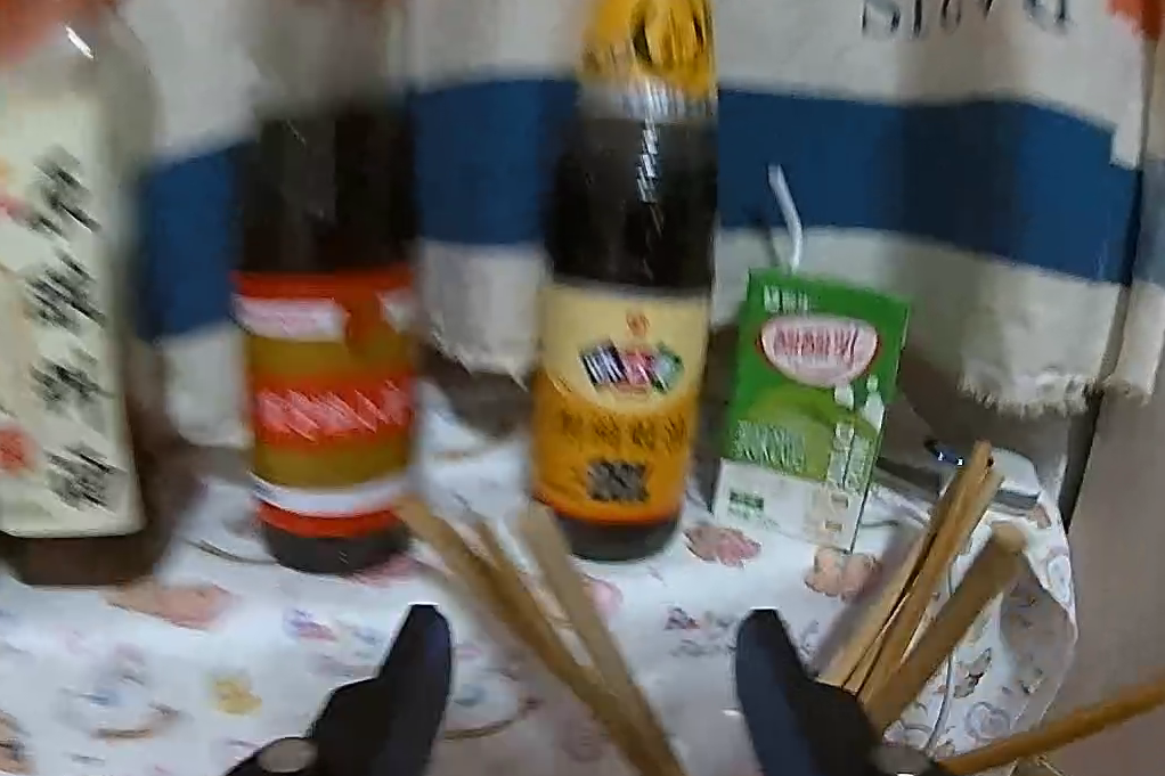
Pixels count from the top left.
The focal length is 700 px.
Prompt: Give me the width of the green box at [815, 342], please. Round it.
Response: About 6 cm

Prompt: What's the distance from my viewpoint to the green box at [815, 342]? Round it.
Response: About 26 cm

